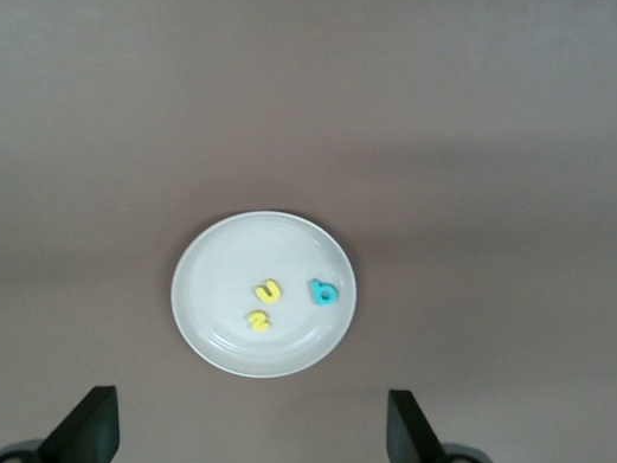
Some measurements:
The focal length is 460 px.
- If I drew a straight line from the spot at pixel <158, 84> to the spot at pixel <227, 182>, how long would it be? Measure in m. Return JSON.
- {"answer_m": 0.117}
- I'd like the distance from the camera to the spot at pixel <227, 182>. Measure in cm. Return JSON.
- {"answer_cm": 47.4}
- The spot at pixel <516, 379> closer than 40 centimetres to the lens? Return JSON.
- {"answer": false}
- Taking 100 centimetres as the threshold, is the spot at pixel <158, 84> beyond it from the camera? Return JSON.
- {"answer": false}
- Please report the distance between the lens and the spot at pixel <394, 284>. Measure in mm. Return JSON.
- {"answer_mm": 531}
